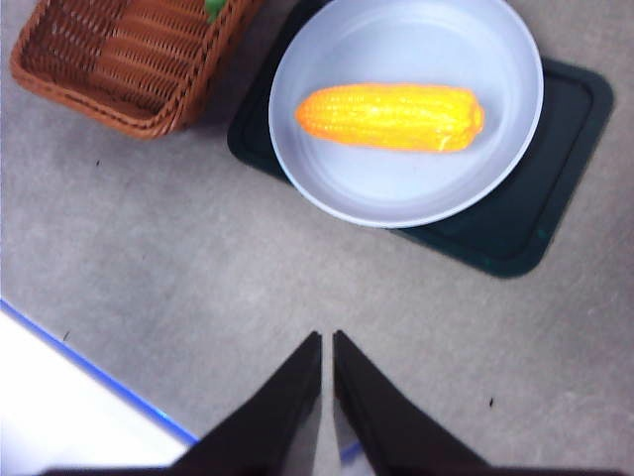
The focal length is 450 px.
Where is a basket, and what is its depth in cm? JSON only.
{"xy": [119, 59], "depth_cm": 43.1}
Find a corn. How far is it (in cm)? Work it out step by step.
Location: (391, 117)
Opposite edges: (294, 113), (482, 120)
Size in the image = √((482 − 294)² + (120 − 113)²) = 188 px
Physical size ≈ 13.7 cm
Distance from the camera = focal length × physical size ÷ size in the image = 450 × 13.7 ÷ 188 = 32.8 cm
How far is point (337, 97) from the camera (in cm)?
32.4
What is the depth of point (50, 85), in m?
0.363
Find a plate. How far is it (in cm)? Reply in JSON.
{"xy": [327, 59], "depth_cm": 36.9}
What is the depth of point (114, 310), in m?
0.380
